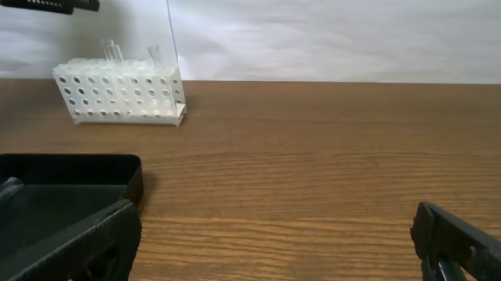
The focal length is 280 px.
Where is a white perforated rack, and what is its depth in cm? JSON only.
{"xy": [125, 90], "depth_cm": 43.9}
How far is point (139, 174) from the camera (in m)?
0.31
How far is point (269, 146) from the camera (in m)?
0.42
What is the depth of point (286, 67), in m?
0.61
